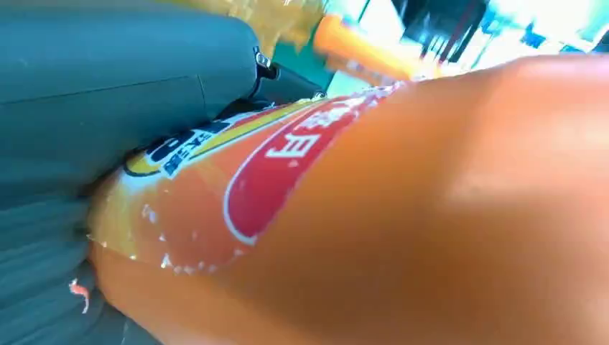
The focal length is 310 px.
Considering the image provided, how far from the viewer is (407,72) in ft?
1.758

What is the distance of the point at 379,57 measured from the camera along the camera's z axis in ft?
1.783

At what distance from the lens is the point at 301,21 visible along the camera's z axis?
0.524 meters

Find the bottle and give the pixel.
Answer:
[402, 215]
